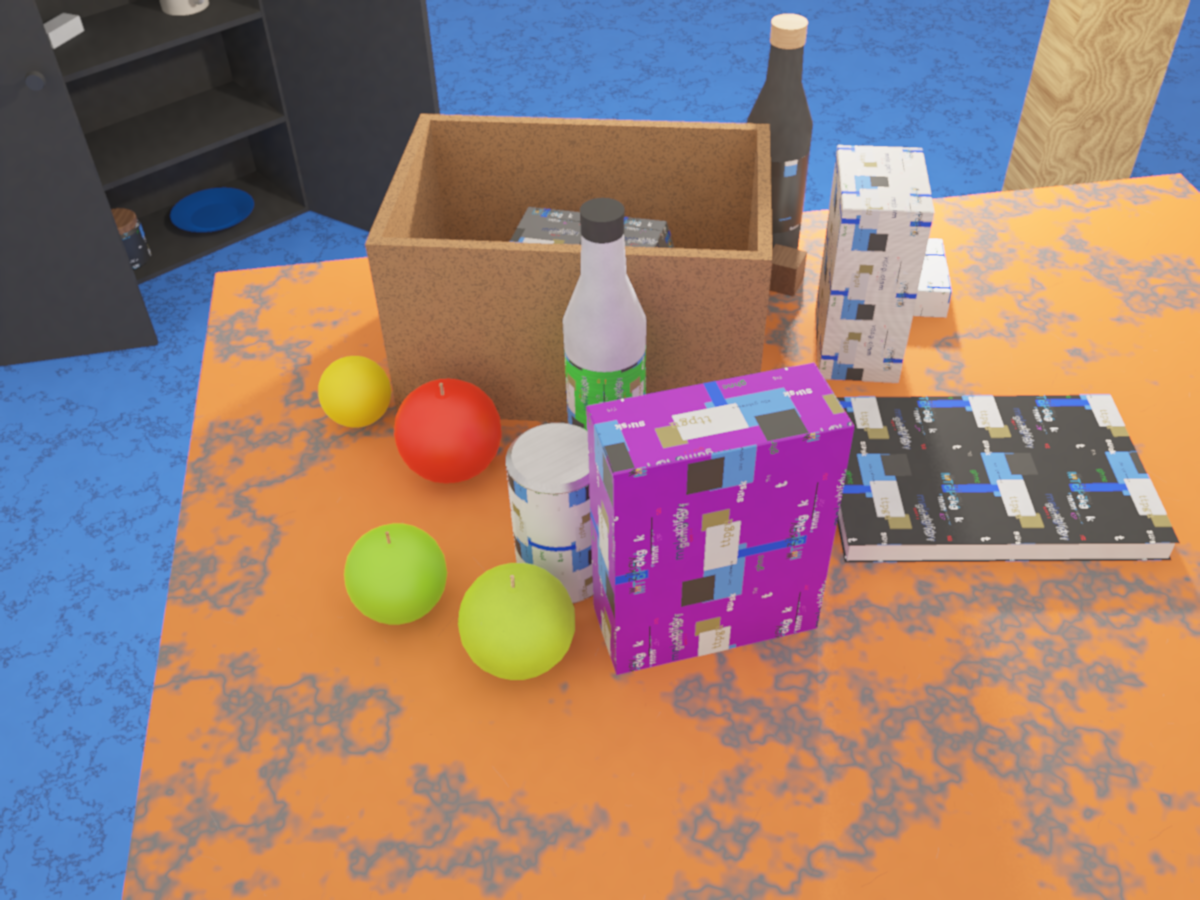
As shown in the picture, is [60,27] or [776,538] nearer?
[776,538]

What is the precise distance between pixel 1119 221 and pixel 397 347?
742mm

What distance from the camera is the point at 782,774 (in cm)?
72.0

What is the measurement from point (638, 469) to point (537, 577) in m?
0.143

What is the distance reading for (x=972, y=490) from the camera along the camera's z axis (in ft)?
2.843

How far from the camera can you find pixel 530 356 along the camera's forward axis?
2.994 ft

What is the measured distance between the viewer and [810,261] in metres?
1.119

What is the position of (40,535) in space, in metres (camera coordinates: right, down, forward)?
(-0.839, 0.128, 1.723)

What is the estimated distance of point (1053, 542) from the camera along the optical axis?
2.716 feet

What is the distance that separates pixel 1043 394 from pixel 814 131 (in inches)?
67.56

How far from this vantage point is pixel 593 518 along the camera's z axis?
74.1cm

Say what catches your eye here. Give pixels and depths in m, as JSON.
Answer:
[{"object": "box", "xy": [714, 513], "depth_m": 0.687}]

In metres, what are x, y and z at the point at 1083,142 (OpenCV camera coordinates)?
(0.873, -0.555, 2.075)

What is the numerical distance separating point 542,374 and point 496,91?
77.57 inches

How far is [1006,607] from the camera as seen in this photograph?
2.661 ft

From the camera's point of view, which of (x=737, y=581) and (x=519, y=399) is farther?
(x=519, y=399)

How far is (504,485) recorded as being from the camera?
2.977 feet

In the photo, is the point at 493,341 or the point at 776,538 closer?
the point at 776,538
